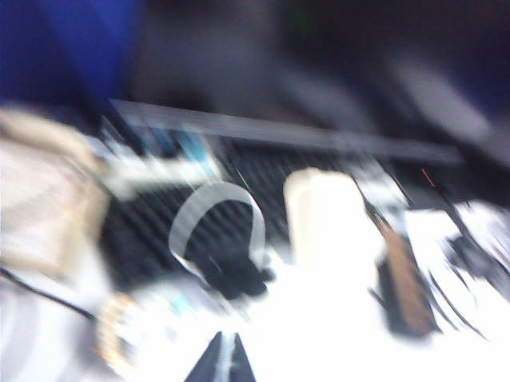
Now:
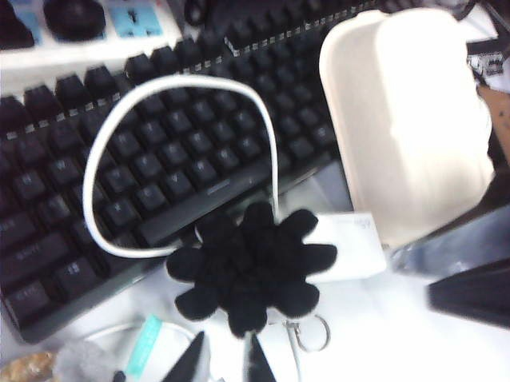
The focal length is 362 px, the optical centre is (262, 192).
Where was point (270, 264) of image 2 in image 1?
[245, 275]
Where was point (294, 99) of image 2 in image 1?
[269, 205]
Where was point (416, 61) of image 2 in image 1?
[330, 196]
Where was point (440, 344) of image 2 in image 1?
[333, 354]
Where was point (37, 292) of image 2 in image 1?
[134, 265]
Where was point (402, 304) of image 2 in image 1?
[314, 327]
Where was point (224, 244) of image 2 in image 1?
[223, 263]
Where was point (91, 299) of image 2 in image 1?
[155, 276]
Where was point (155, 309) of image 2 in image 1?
[179, 295]
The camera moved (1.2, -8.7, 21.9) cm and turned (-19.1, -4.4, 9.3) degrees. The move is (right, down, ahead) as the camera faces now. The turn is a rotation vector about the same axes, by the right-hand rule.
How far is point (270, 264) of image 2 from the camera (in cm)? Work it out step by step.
In image 1: (245, 275)
Lens distortion: small
With the camera's turn undone = (245, 275) rotated by (19.1, 4.4, -9.3) degrees = (277, 153)
Parallax in y = 153 - 264 = -111 px
Pixels from centre = 153 - 192 = -39 px
Depth = (focal length * move down - pixels from centre * move ahead) / parallax = (362 * (-8.7) - (-39) * 21.9) / (-111) = (-3149.4 - (-854.1)) / (-111) = -2295.3 / (-111) = 20.7 cm
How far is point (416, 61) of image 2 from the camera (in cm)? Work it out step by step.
In image 1: (330, 196)
Lens distortion: small
With the camera's turn undone = (330, 196) rotated by (19.1, 4.4, -9.3) degrees = (354, 56)
Parallax in x = 354 - 416 = -62 px
Pixels from centre = 354 - 262 = 92 px
Depth = (focal length * move right - pixels from centre * move ahead) / parallax = (362 * 1.2 - 92 * 21.9) / (-62) = (434.4 - 2014.8) / (-62) = -1580.4 / (-62) = 25.5 cm
